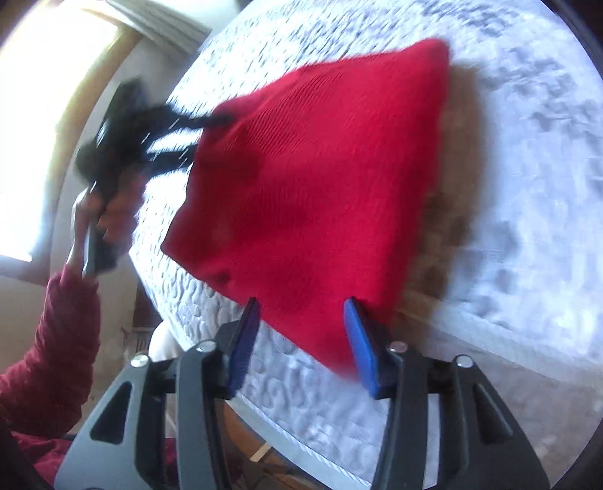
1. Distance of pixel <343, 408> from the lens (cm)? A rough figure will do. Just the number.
14
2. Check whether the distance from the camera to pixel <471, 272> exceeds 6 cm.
yes
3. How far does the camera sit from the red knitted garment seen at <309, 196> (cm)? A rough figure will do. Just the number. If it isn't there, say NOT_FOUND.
15
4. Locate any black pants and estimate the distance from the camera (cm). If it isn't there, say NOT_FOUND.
NOT_FOUND
